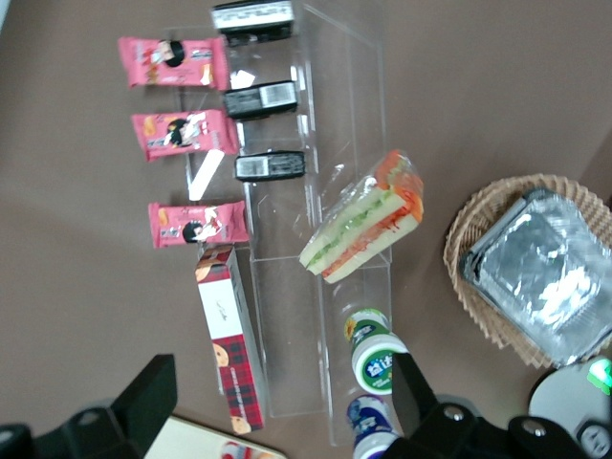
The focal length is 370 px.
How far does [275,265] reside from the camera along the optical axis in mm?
547

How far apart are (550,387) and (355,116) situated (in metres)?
0.54

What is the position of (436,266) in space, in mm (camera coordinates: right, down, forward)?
(194, 56, 567)

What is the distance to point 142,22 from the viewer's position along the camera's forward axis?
47.1 centimetres

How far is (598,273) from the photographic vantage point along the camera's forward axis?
0.52 meters

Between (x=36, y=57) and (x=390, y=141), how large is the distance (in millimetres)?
483

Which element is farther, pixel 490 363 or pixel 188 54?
pixel 490 363

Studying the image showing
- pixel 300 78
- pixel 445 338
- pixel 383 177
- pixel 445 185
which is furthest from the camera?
pixel 445 338

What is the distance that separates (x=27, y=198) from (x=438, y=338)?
65.0 centimetres

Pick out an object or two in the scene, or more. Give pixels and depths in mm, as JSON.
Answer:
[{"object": "sandwich", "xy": [369, 228], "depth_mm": 307}, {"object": "red plaid biscuit box", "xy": [229, 335], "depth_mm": 453}]

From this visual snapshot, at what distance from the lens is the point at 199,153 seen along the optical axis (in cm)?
51.0

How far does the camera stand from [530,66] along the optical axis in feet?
1.66

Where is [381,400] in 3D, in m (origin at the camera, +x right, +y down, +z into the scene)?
(0.083, 0.201, 0.432)

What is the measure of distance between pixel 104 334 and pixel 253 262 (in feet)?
0.86

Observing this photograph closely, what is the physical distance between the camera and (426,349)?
0.60 metres

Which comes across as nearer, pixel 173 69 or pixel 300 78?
pixel 173 69

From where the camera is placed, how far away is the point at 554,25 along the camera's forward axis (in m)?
0.50

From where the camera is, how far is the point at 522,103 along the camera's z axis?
20.39 inches
